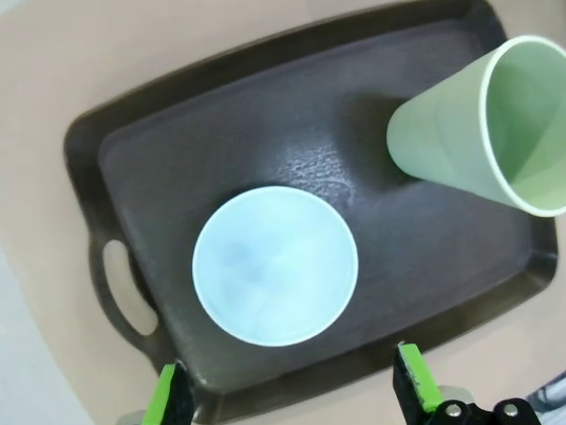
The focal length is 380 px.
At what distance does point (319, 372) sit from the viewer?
325 mm

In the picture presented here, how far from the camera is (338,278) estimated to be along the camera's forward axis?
0.28m

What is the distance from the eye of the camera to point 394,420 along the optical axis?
368 millimetres

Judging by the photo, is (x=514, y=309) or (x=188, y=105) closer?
(x=188, y=105)

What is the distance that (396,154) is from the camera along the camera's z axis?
0.30 meters

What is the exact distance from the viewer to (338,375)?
0.32 metres

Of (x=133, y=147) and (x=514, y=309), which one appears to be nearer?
(x=133, y=147)

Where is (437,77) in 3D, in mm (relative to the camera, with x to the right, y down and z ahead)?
(143, -124, 319)

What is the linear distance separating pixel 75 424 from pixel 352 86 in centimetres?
41.3

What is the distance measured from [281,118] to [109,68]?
14.4cm

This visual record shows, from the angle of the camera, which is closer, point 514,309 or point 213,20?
point 213,20

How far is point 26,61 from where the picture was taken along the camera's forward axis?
25.2 cm

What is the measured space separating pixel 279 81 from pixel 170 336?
0.755 feet

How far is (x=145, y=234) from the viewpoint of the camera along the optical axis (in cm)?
29.2

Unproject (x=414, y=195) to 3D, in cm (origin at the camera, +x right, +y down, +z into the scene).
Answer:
(11.7, -1.6, 32.9)

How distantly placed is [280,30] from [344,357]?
0.29m

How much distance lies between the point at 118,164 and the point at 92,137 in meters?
0.03

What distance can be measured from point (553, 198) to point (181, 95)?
0.26 meters

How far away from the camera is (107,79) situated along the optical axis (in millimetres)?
266

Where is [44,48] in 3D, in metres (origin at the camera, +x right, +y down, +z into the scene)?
(-0.194, -0.138, 0.254)

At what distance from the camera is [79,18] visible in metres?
0.26
